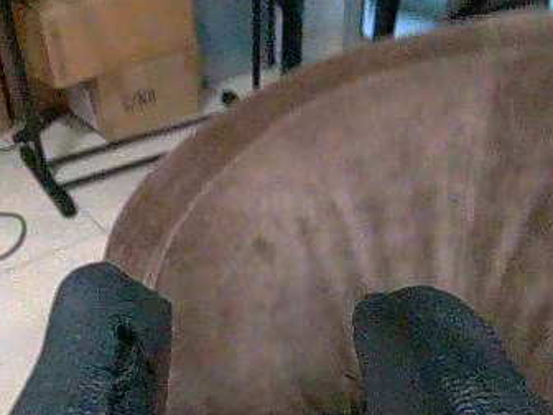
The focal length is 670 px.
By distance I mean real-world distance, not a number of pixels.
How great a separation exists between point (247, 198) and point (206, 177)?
1.47 inches

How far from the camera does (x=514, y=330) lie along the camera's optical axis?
515mm

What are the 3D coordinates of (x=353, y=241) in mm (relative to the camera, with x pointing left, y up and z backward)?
(-60, -28, -538)

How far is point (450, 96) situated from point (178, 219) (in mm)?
233

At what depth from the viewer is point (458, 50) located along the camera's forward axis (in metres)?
0.55

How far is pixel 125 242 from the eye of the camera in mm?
529

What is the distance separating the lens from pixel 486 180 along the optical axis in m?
0.52

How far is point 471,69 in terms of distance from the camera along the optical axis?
541mm

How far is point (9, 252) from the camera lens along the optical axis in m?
1.46

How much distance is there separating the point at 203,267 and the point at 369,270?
0.13m

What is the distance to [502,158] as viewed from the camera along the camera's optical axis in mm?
516

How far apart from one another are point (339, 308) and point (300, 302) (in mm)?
33

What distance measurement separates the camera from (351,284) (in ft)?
1.78

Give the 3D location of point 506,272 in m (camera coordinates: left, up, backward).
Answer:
(-0.170, -0.049, -0.514)

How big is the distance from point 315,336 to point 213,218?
131 millimetres

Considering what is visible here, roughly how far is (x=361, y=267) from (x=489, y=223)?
0.10 meters

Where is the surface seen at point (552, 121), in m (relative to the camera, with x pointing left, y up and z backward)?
(-0.200, 0.062, -0.510)

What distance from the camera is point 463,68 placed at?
0.54 m
